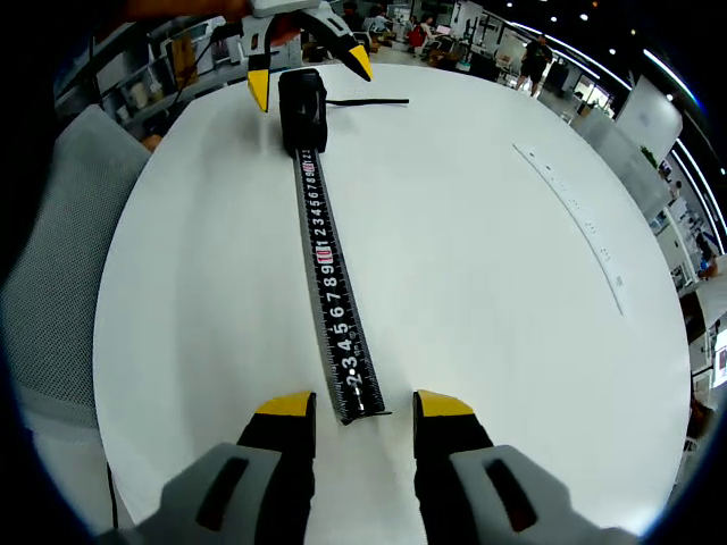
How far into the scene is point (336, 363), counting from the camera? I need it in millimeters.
It's 123 millimeters away.

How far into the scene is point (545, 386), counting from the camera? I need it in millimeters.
I'd say 133 millimeters.

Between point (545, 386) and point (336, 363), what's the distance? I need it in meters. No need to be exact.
~0.16 meters

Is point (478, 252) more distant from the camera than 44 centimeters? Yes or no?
no

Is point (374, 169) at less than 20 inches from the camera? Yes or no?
yes

